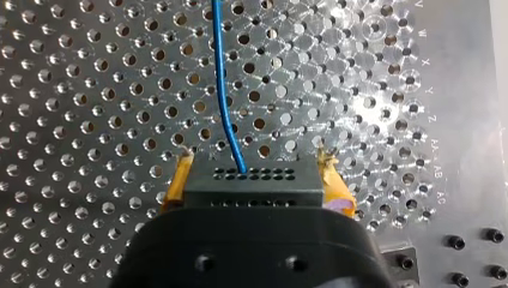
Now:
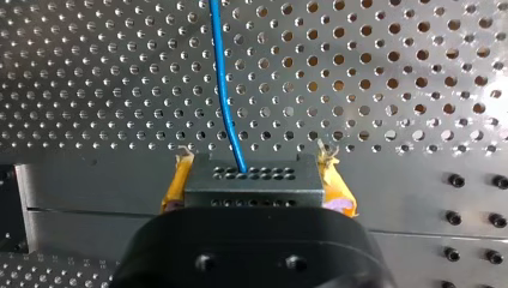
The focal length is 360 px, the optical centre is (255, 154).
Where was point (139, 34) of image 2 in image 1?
out of view
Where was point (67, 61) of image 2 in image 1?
out of view
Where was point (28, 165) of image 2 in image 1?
out of view
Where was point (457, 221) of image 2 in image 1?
out of view
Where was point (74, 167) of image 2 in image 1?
out of view
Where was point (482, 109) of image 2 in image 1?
hidden
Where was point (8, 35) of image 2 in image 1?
out of view
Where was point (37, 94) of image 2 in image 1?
out of view
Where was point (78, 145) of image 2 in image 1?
out of view
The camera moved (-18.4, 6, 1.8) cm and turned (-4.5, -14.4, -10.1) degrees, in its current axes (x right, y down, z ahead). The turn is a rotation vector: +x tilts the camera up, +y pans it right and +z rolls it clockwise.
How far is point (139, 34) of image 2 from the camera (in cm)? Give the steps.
Same point in image 1: out of view, so can't triangulate
Depth ≈ 34.8 cm
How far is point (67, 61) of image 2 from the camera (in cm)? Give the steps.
Same point in image 1: out of view, so can't triangulate
Depth ≈ 37.6 cm
